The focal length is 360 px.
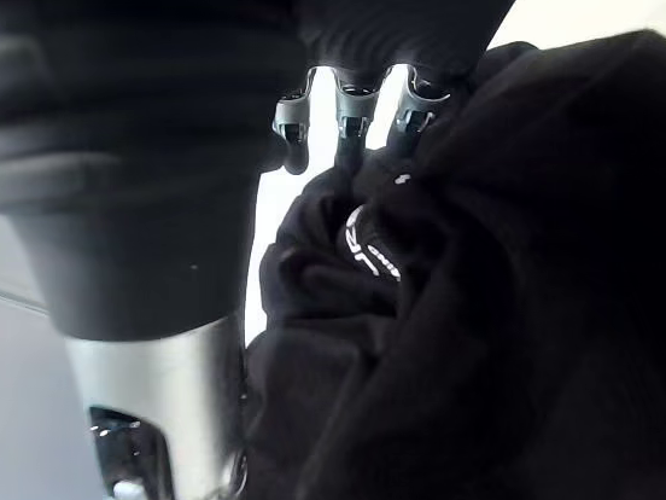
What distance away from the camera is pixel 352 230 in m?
0.150

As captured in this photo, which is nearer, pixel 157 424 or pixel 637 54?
pixel 157 424

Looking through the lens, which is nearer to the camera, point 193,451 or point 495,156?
point 193,451

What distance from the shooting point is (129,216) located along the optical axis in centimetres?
5.0

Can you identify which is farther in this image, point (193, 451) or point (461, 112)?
point (461, 112)

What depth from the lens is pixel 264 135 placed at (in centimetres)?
5.8

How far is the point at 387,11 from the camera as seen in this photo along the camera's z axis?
70mm

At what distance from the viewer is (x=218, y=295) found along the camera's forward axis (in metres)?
0.062

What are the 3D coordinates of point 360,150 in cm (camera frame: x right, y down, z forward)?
(1.2, -4.3, 16.0)

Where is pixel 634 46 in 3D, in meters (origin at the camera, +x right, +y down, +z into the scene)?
(0.104, -0.071, 0.133)

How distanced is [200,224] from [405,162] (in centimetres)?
11.6

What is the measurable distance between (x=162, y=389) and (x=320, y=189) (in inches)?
5.01

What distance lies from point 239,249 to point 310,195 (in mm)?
117

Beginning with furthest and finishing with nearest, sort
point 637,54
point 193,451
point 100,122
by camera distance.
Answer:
point 637,54, point 193,451, point 100,122

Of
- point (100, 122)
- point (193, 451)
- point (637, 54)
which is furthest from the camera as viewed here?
point (637, 54)

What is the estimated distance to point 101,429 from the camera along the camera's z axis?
6.1cm

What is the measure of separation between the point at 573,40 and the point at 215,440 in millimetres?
319

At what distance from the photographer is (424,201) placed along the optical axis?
14.2cm

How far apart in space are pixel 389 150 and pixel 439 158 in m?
0.025

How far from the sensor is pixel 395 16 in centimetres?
7.1

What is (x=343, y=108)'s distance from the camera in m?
0.141

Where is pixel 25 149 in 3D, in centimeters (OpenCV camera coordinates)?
(-4.0, -1.3, 4.5)

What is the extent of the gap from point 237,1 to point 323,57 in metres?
0.042
